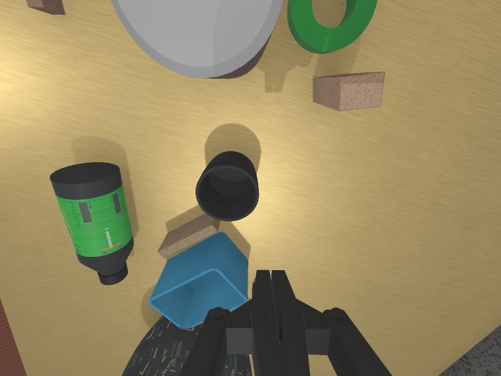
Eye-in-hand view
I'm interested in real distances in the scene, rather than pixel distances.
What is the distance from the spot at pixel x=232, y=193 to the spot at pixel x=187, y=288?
approximately 161 mm
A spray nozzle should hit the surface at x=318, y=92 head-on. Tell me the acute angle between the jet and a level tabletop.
approximately 0 degrees
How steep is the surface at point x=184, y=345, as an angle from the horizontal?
approximately 86 degrees
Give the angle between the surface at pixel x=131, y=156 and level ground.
approximately 0 degrees
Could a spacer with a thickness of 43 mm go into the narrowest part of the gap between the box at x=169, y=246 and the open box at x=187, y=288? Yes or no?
no
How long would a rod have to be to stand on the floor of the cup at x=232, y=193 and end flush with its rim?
approximately 42 mm
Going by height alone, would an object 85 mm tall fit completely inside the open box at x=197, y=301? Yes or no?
no
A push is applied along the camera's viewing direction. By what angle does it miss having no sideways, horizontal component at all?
approximately 26 degrees
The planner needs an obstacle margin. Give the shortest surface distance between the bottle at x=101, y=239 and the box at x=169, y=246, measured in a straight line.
approximately 32 mm
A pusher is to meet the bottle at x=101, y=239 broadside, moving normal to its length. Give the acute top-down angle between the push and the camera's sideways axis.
approximately 4 degrees
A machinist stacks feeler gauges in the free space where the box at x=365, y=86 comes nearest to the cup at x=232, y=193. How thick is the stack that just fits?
approximately 79 mm
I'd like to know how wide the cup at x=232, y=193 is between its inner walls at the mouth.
approximately 51 mm
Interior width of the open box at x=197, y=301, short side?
approximately 58 mm
